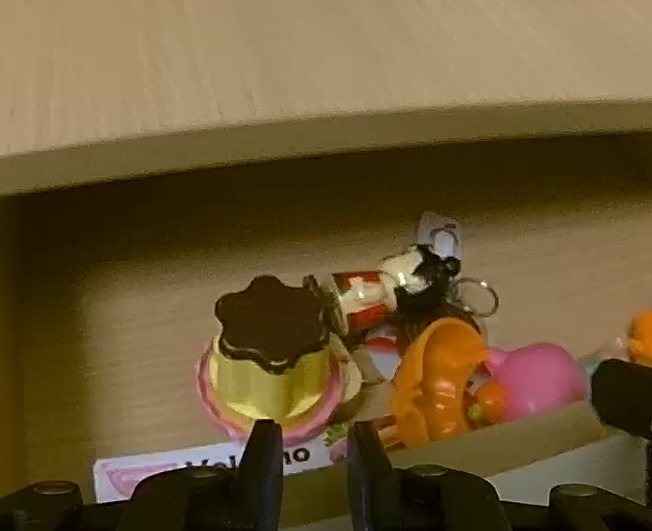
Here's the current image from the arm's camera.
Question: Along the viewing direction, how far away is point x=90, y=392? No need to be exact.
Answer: 28 cm

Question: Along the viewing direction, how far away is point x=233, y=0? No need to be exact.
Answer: 27 cm

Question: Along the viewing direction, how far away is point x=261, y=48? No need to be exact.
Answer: 25 cm

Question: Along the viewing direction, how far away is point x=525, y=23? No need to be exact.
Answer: 29 cm

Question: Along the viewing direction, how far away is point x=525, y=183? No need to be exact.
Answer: 39 cm

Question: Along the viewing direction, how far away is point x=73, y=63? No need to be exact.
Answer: 24 cm

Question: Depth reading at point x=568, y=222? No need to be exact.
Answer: 38 cm

